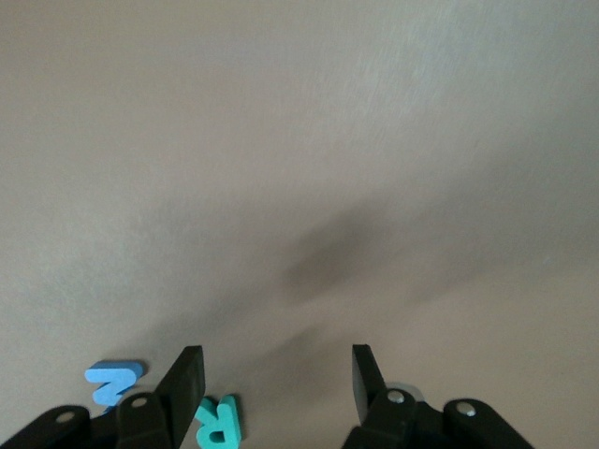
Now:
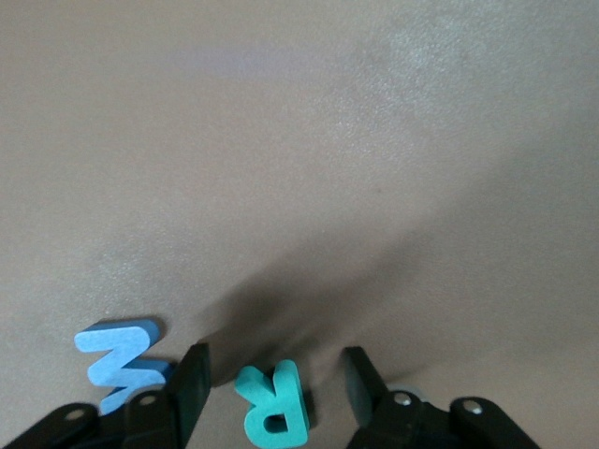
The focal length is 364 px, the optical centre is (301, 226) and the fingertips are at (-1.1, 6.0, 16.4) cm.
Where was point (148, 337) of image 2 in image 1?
[135, 376]
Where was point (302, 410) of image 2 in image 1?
[235, 429]
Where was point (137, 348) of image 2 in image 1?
[127, 382]
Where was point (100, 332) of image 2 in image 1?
[102, 370]
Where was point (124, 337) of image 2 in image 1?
[119, 374]
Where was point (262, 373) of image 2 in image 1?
[211, 403]
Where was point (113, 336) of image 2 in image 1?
[111, 373]
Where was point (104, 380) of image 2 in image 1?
[104, 401]
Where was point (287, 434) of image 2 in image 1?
[224, 444]
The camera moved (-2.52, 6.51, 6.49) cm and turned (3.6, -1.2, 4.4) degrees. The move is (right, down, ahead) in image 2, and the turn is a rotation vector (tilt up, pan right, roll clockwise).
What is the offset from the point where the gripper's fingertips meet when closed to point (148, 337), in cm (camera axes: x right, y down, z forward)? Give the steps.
In image 1: (135, 376)
Lens distortion: small
Corrected for the turn = (135, 376) rotated by (-3.6, 1.2, -4.4) degrees = (152, 414)
Parallax in y = 414 - 337 = 77 px
Pixels from centre = 414 - 226 = 188 px
Depth = (focal length × move down - pixels from centre × move ahead) / parallax = (364 × 6.51 - 188 × 6.49) / 77 = (2369.64 - 1220.12) / 77 = 1149.52 / 77 = 14.9 cm
Right of the camera = (x - centre x) × depth / focal length = (148 - 301) × 14.9 / 364 = -6.3 cm
Down from the camera = (y - centre y) × depth / focal length = (337 - 226) × 14.9 / 364 = 4.5 cm
From the fingertips = (right, down, depth) - fingertips = (-6.3, 4.5, 14.9) - (-1.1, 6.0, 16.4) = (-5.2, -1.5, -1.5) cm
Between the fingers? no
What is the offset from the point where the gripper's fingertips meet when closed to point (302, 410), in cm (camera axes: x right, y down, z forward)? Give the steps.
In image 1: (235, 429)
Lens distortion: small
Corrected for the turn = (235, 429) rotated by (-3.6, 1.2, -4.4) degrees = (258, 464)
Parallax in y = 464 - 410 = 54 px
Pixels from centre = 464 - 226 = 238 px
Depth = (focal length × move down - pixels from centre × move ahead) / parallax = (364 × 6.51 - 238 × 6.49) / 54 = (2369.64 - 1544.62) / 54 = 825.02 / 54 = 15.3 cm
Right of the camera = (x - centre x) × depth / focal length = (302 - 301) × 15.3 / 364 = 0.0 cm
Down from the camera = (y - centre y) × depth / focal length = (410 - 226) × 15.3 / 364 = 7.7 cm
From the fingertips = (right, down, depth) - fingertips = (0.0, 7.7, 15.3) - (-1.1, 6.0, 16.4) = (1.1, 1.7, -1.1) cm
Between the fingers? maybe
